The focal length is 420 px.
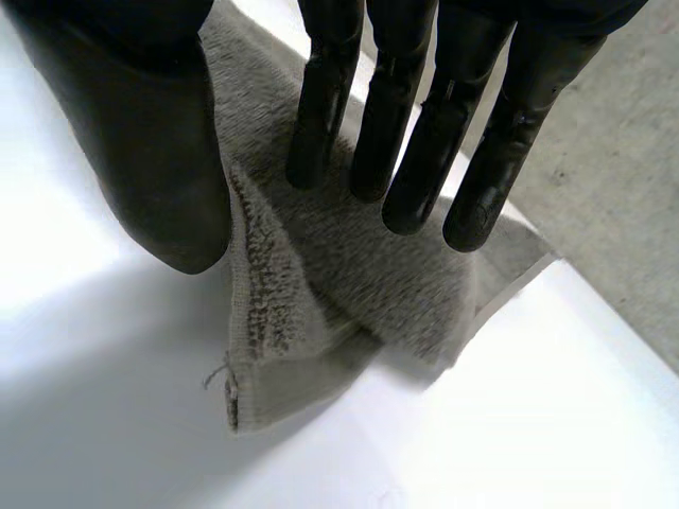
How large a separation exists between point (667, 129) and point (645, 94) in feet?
0.17

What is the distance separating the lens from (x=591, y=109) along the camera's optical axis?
562 millimetres

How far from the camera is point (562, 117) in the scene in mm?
582

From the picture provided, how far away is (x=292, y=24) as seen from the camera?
568mm

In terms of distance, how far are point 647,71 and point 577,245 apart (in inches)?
9.30

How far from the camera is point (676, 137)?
0.52m

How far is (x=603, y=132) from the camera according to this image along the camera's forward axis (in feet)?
1.83

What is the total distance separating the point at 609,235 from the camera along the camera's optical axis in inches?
22.66

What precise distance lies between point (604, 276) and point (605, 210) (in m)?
0.09

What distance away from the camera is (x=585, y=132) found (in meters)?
0.57

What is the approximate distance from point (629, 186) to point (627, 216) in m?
0.04

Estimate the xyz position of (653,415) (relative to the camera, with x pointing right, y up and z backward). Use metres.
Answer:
(0.327, -0.169, -0.426)

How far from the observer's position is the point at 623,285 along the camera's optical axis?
1.892 feet

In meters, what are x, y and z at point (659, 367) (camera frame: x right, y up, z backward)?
(0.419, -0.151, -0.536)
